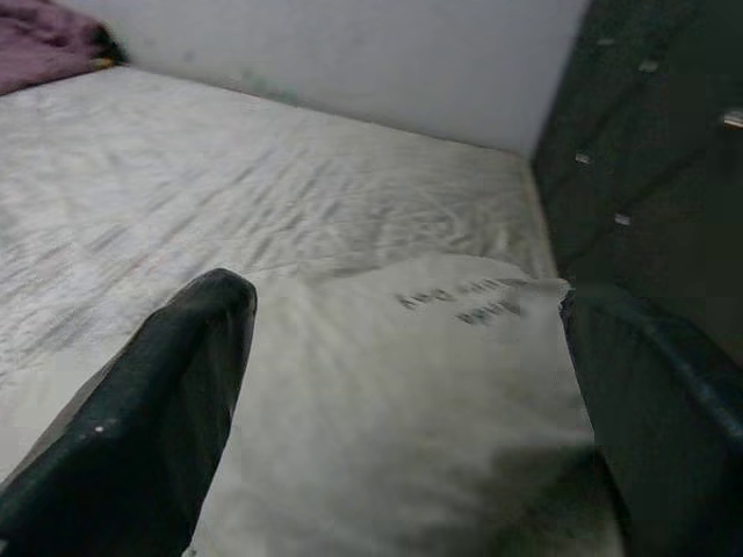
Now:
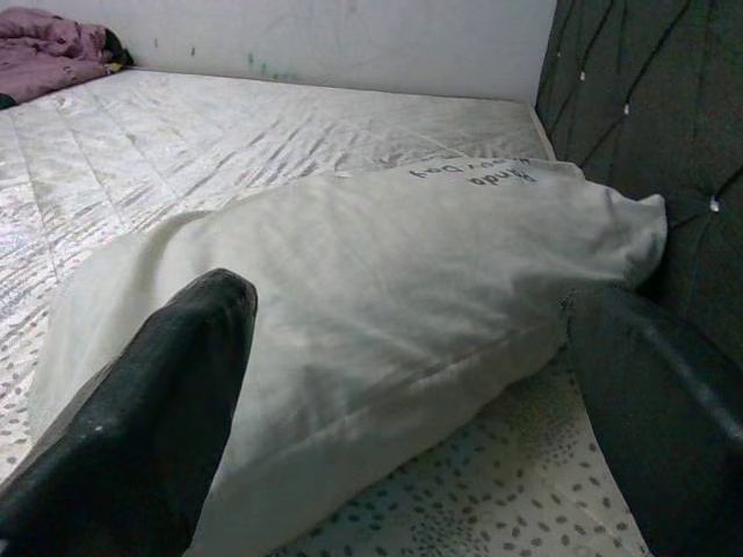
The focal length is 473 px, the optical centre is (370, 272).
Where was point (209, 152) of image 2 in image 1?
[192, 187]
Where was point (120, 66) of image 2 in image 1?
[110, 62]
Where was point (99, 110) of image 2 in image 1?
[80, 116]
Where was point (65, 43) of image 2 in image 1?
[52, 31]
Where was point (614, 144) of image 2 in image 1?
[608, 251]
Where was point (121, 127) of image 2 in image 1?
[102, 142]
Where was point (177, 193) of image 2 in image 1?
[152, 239]
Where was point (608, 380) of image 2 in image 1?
on the gripper
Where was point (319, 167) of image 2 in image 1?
[306, 218]
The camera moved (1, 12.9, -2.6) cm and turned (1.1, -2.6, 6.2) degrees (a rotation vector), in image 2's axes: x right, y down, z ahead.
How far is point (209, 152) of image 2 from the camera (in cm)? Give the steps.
Match in image 1: (192, 187)
Lens distortion: small
With the camera's turn undone = (192, 187) rotated by (-1.1, 2.6, -6.2) degrees = (209, 216)
Shift in y = 216 - 152 = 64 px
Pixels from centre = 216 - 272 = -56 px
Depth = (focal length * move down - pixels from centre * move ahead) / shift = (473 * 12.9 - (-56) * (-2.6)) / 64 = (6101.7 - 145.6) / 64 = 5956.1 / 64 = 93.1 cm
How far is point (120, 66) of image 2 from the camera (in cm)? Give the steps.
Match in image 1: (110, 62)
Lens distortion: small
With the camera's turn undone = (110, 62) rotated by (-1.1, 2.6, -6.2) degrees = (119, 105)
Shift in y = 105 - 66 = 39 px
Pixels from centre = 105 - 272 = -167 px
Depth = (focal length * move down - pixels from centre * move ahead) / shift = (473 * 12.9 - (-167) * (-2.6)) / 39 = (6101.7 - 434.2) / 39 = 5667.5 / 39 = 145.3 cm
